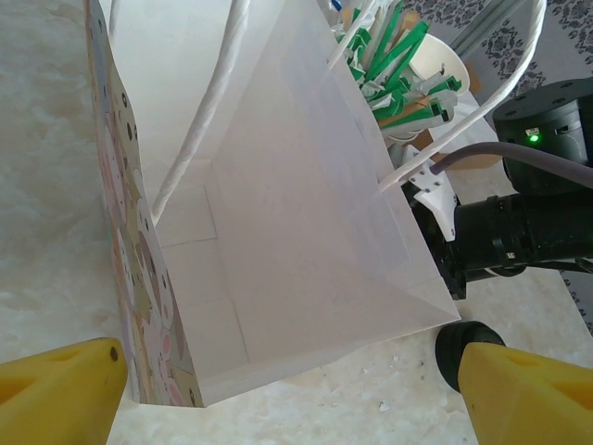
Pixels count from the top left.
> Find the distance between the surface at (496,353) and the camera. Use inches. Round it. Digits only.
3
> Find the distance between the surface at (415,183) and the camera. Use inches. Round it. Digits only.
10
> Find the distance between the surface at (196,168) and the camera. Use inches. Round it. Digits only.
16
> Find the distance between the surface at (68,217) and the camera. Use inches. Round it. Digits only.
14
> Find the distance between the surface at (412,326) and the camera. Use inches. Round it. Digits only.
7
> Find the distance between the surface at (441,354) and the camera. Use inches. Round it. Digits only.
18
